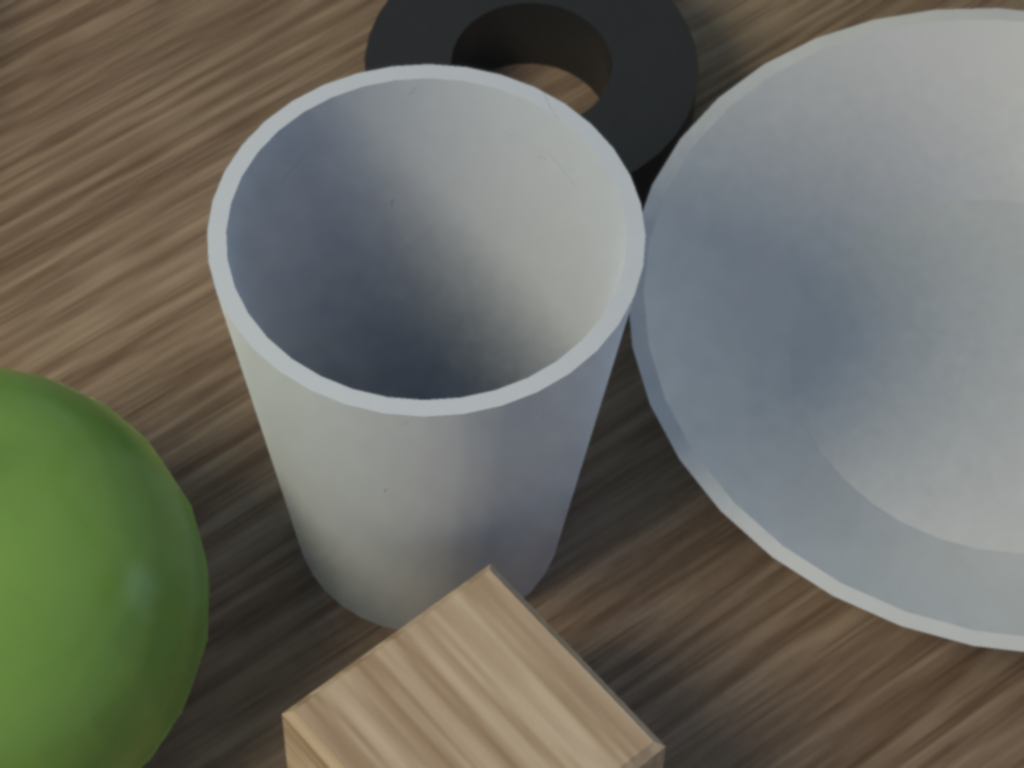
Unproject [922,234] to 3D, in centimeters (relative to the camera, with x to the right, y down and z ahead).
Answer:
(8.1, -3.0, 56.4)

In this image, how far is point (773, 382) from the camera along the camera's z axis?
1.775 ft

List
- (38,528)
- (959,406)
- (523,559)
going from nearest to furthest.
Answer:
(38,528) < (523,559) < (959,406)

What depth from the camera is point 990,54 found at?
569 millimetres

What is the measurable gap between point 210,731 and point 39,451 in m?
0.08

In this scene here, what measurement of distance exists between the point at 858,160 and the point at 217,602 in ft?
0.51

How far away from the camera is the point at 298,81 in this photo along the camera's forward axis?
0.59 m

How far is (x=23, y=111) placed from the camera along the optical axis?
0.58 meters

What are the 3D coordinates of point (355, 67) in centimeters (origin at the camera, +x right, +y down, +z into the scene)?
(-3.2, -6.5, 59.0)

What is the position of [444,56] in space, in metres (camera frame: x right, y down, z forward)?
(-0.013, -0.065, 0.567)

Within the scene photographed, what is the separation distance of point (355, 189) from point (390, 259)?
0.067ft

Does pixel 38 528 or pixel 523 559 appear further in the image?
pixel 523 559

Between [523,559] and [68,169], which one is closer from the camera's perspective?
[523,559]

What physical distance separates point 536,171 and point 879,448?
0.317ft

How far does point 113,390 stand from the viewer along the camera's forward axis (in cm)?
54.5

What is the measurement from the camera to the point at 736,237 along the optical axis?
551 millimetres

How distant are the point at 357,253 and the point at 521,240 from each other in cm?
2.9

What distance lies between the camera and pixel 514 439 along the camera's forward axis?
17.81 inches

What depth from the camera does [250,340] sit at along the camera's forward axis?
44.5 cm

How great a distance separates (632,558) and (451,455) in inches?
3.33

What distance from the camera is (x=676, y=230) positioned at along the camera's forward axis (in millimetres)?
541

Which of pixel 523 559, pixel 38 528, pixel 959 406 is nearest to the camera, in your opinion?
pixel 38 528

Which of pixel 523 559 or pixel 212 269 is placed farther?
pixel 523 559
